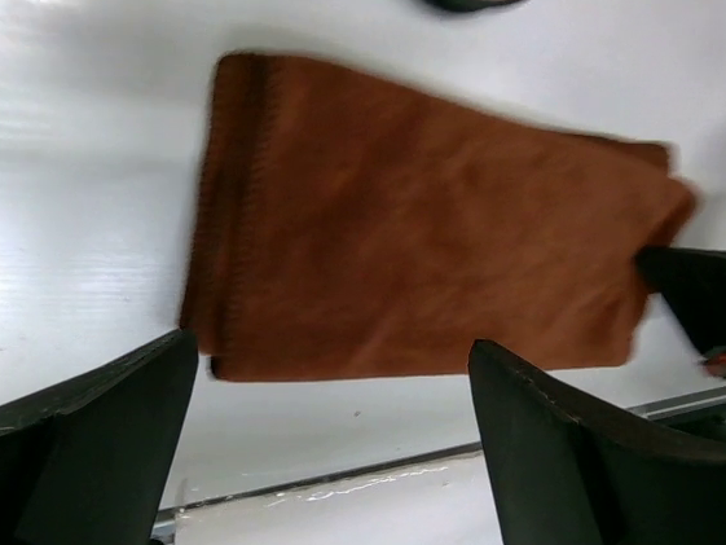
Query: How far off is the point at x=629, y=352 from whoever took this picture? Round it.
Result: About 38cm.
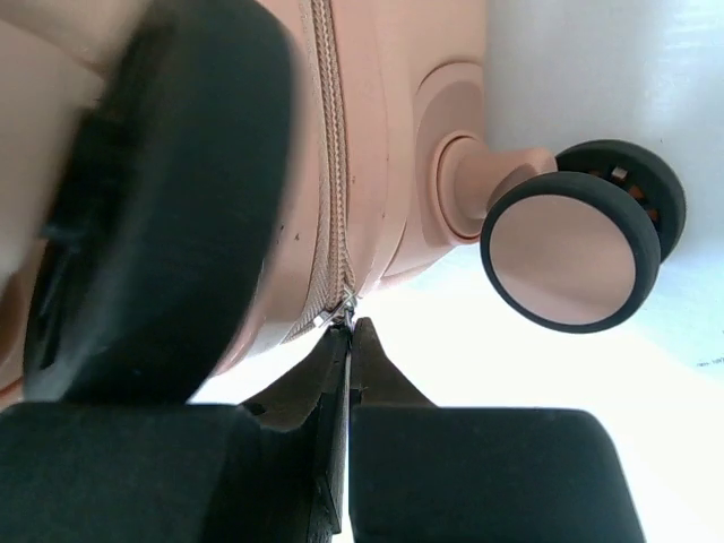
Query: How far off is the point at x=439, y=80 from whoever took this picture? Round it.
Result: About 17cm.
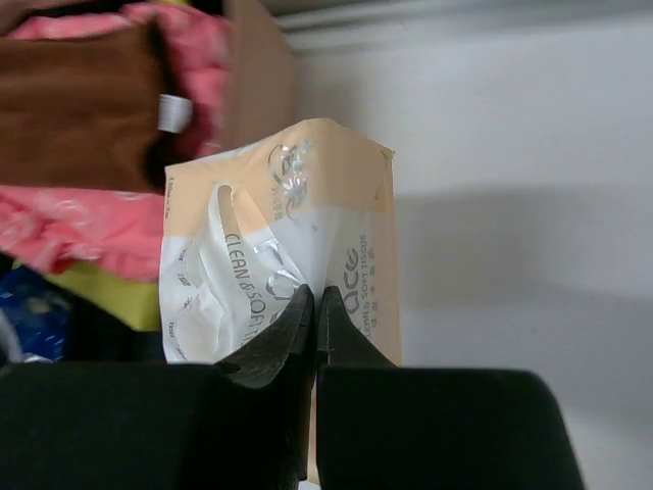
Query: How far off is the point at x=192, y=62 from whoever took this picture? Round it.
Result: About 29cm.
